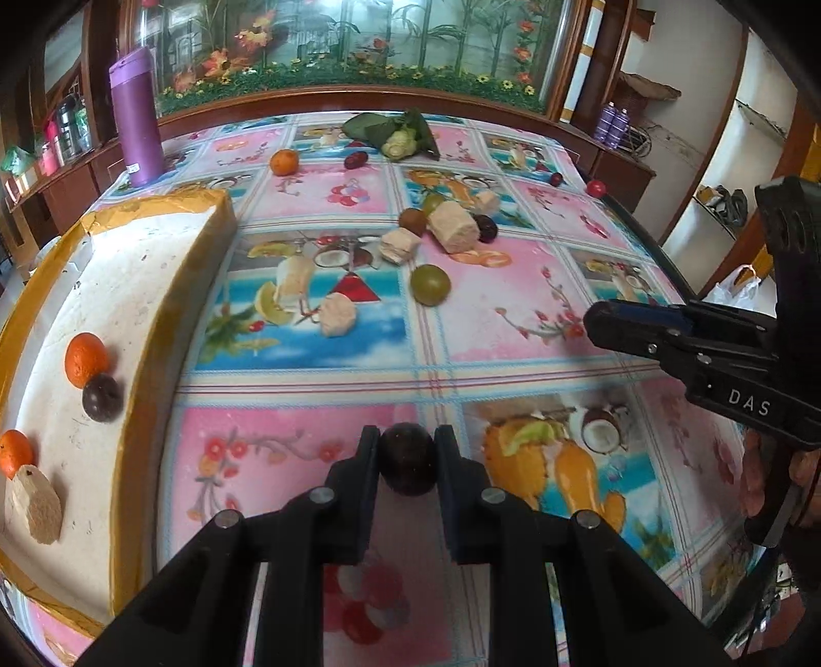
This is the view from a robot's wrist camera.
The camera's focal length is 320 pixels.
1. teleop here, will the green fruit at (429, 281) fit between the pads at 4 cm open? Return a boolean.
True
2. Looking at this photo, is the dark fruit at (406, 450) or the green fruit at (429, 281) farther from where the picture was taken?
The green fruit sits farther back.
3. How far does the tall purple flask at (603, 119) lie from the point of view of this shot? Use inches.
It's roughly 34.6 in from the lens.
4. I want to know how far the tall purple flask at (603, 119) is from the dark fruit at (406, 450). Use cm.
I get 156.9 cm.
